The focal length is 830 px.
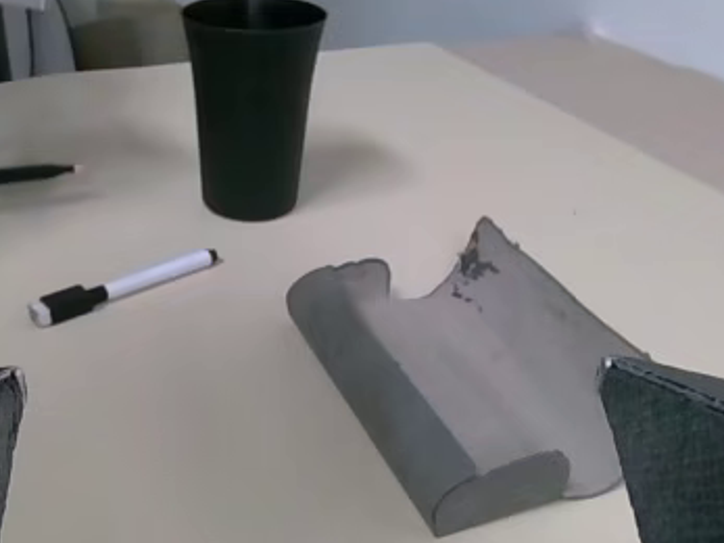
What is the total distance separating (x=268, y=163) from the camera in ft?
1.56

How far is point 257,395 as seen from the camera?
352 mm

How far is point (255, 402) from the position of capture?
1.144 ft

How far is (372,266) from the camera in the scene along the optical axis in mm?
415

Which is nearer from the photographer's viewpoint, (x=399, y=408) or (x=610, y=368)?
(x=610, y=368)

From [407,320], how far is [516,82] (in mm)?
427

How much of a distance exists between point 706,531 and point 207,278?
0.37 metres

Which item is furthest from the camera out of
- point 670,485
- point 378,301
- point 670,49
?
point 670,49

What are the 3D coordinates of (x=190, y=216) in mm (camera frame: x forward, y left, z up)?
(490, 102, 33)

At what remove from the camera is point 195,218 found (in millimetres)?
487

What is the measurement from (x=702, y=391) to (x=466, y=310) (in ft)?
1.10

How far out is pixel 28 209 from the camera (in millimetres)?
478

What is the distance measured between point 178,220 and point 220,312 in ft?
0.33

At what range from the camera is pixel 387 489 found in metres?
0.31

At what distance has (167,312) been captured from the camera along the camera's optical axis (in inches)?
15.75

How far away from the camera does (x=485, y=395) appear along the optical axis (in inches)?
14.37

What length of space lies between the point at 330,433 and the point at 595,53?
64.6 centimetres

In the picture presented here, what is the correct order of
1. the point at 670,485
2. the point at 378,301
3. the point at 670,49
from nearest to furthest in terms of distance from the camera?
the point at 670,485
the point at 378,301
the point at 670,49

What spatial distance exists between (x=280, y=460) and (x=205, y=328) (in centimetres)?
9.6

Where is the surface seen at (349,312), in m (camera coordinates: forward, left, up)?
(0.370, 0.006, -0.018)

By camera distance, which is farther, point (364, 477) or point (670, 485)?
point (364, 477)

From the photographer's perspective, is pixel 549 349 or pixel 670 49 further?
pixel 670 49

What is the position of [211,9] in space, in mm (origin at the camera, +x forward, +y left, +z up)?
(482, 87, 151)
